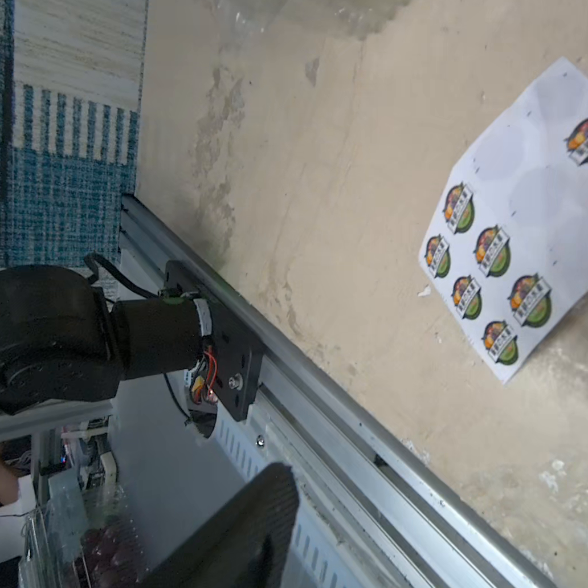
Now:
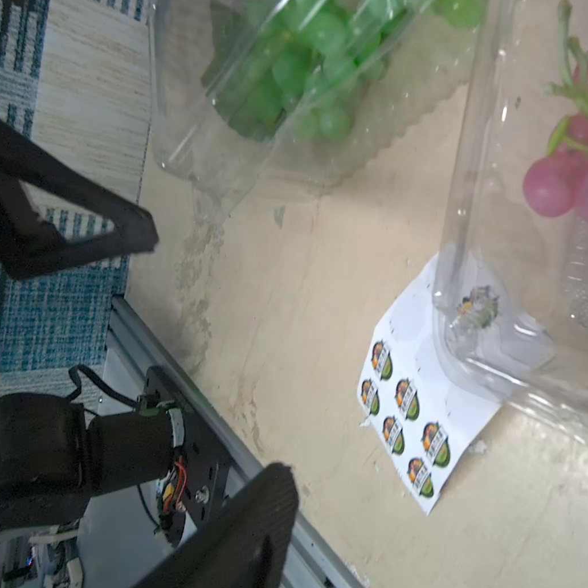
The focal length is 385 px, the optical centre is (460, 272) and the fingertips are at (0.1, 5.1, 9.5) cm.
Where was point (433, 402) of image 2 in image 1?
[532, 250]
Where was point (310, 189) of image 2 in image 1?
[351, 30]
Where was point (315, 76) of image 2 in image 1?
out of view
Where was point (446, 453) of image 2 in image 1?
[545, 309]
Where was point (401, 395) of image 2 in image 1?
[484, 247]
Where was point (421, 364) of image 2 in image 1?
[517, 206]
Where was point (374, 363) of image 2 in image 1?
[446, 215]
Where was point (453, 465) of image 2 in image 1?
[554, 322]
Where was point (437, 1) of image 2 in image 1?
out of view
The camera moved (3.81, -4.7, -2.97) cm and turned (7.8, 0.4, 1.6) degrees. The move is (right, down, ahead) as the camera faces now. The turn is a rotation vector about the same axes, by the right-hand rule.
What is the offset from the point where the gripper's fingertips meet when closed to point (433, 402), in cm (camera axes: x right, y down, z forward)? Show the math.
In image 1: (532, 250)
Lens distortion: small, but non-square pixels can throw off triangulation
Estimated depth ≈ 18.2 cm
Right of the camera ≈ -1.3 cm
Down from the camera ≈ 5.7 cm
Offset = (right, down, depth) - fingertips = (-1.3, 5.7, 18.2) - (0.1, 5.1, 9.5) = (-1.4, 0.6, 8.7) cm
Between the fingers? no
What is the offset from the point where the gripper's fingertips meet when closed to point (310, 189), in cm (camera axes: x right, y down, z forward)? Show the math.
In image 1: (351, 30)
Lens distortion: small, but non-square pixels can throw off triangulation
Estimated depth ≈ 28.1 cm
Right of the camera ≈ -11.0 cm
Down from the camera ≈ -5.7 cm
Offset = (right, down, depth) - fingertips = (-11.0, -5.7, 28.1) - (0.1, 5.1, 9.5) = (-11.1, -10.8, 18.6) cm
Between the fingers? no
